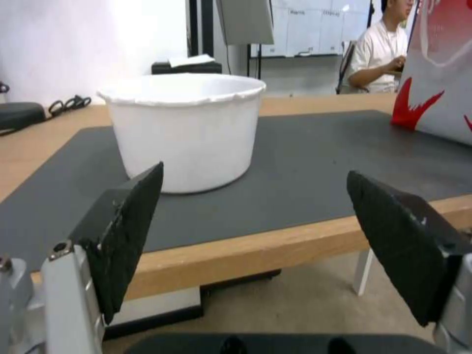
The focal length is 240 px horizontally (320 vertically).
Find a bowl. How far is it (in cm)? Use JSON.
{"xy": [184, 133], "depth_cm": 27.4}
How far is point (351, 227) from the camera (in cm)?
27.6
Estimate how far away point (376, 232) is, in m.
0.105
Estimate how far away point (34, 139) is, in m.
0.478
